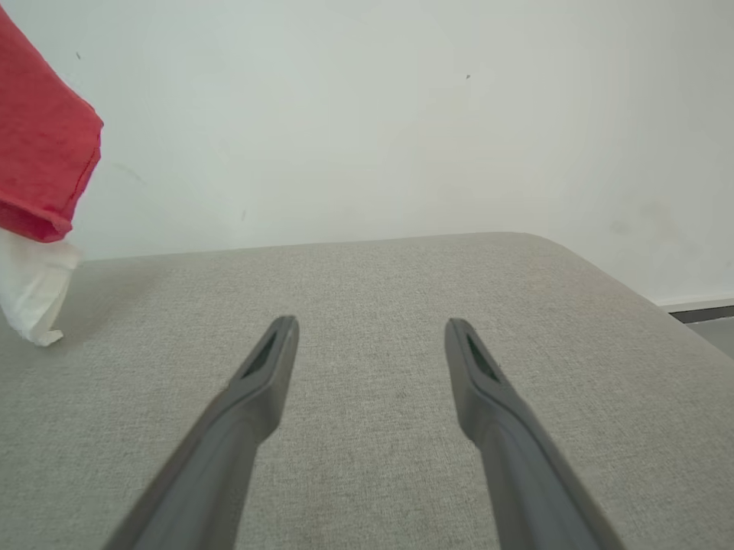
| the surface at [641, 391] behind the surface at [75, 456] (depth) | 4 centimetres. |
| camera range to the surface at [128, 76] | 52 centimetres. |
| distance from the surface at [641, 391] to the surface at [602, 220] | 60 centimetres. |
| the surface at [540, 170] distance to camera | 67 centimetres. |
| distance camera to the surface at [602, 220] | 73 centimetres. |
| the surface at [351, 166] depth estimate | 62 centimetres. |
